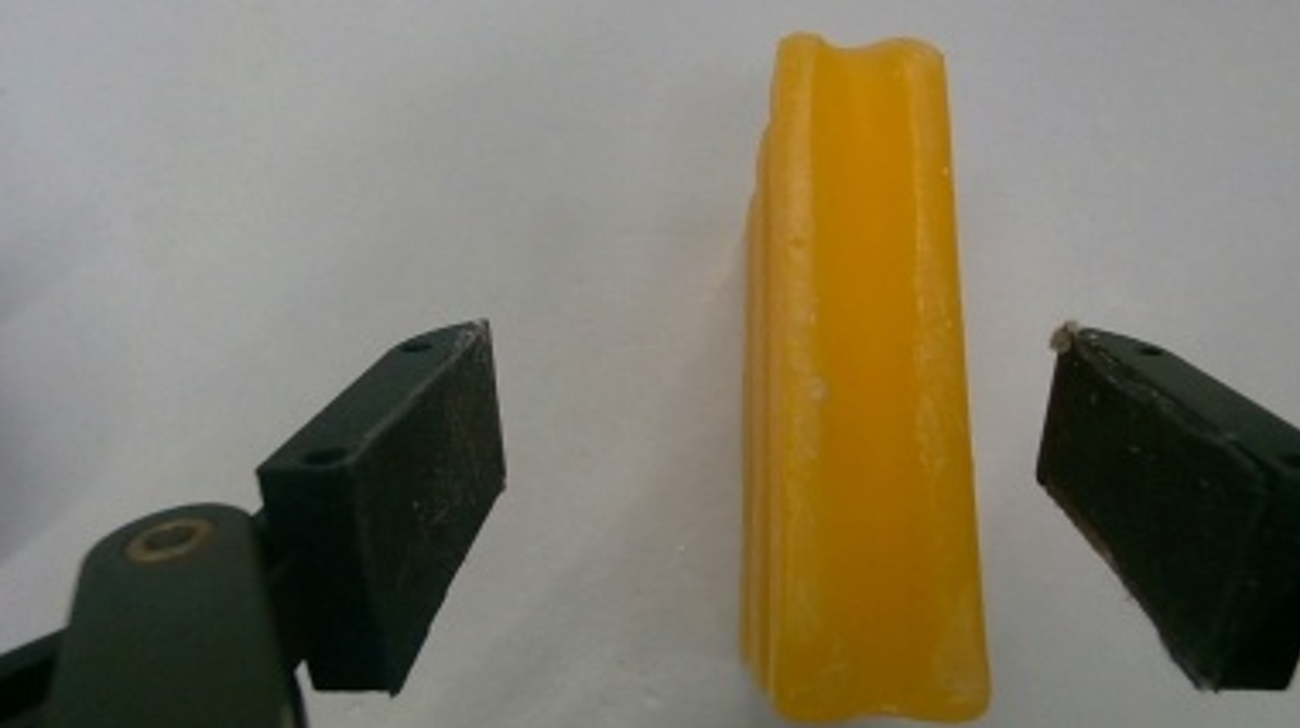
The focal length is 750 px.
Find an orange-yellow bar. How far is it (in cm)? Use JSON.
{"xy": [863, 640], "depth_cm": 10.0}
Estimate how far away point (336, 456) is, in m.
0.07
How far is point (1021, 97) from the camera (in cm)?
20.2
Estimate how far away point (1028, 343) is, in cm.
18.7
